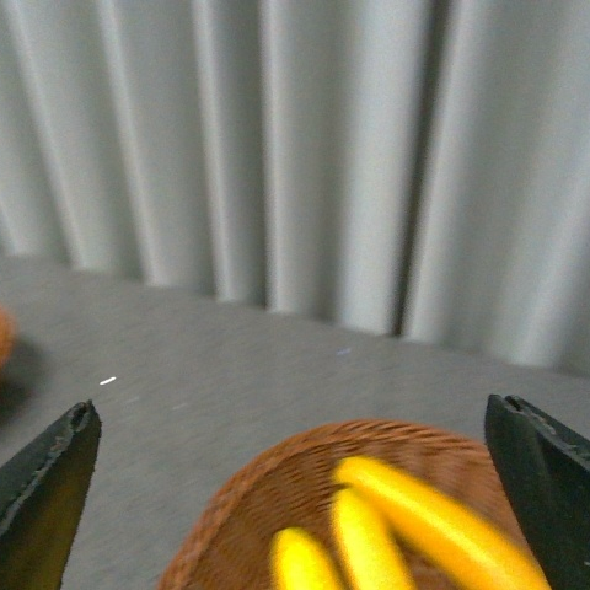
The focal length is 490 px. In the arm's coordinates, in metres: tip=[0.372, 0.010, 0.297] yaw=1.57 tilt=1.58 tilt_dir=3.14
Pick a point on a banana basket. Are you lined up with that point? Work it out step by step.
Banana basket: pixel (237, 509)
Where the gripper would land if lowered vertically: below the picture
Error right in the picture ~ -0.018 m
Error up in the picture ~ 0.143 m
Picture right, in the arm's axes = (cos(yaw), sin(yaw)) = (cos(1.57), sin(1.57)) = (0.001, 1.000)
Picture up, in the arm's axes = (-sin(yaw), cos(yaw)) = (-1.000, 0.001)
Move = error right * picture right + error up * picture up = -0.018 * (0.001, 1.000) + 0.143 * (-1.000, 0.001) = (-0.143, -0.018) m
Target = tip + move = (0.372, 0.010) + (-0.143, -0.018) = (0.229, -0.008) m
Length of the move = sqrt((-0.143)**2 + (-0.018)**2) = 0.144 m
Lined up (within 0.02 m)? 0.144 >= 0.02, so no
